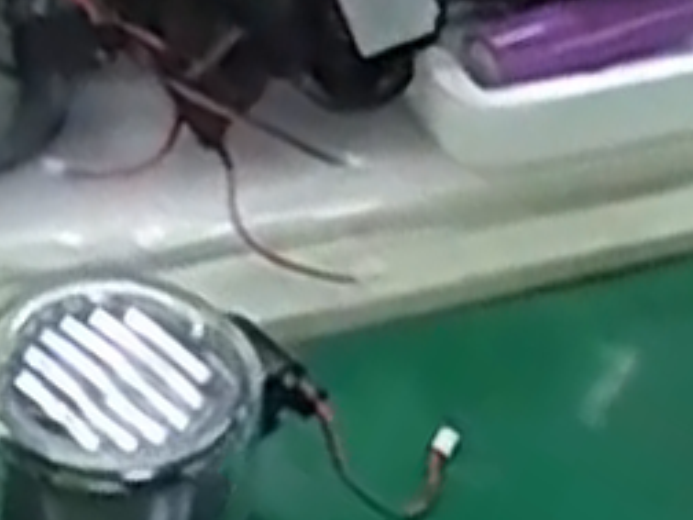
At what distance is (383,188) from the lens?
1.529ft

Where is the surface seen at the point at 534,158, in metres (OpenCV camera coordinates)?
(0.047, -0.026, 0.469)

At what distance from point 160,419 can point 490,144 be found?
15.1cm

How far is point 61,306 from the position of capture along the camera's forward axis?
0.362 metres

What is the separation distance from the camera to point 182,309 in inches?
14.57

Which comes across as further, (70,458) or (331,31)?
(331,31)

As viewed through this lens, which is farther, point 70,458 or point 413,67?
point 413,67

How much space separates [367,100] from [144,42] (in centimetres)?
5.7

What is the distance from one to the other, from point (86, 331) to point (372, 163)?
12.6 centimetres

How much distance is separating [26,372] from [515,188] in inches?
6.34

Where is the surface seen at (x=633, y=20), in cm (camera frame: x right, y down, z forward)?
(7.4, -6.1, 47.8)

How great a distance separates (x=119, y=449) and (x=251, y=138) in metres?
0.143

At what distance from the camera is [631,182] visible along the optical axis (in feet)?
1.568

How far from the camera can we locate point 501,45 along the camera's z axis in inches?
18.42

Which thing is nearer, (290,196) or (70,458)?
(70,458)

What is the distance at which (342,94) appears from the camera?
46.7 cm

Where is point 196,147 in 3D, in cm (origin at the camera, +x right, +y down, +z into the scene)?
(-3.8, -2.9, 47.4)

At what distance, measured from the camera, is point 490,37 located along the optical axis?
0.470 metres

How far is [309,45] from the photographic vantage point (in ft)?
1.519

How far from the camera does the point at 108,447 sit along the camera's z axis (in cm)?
34.1

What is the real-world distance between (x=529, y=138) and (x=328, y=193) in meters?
0.052
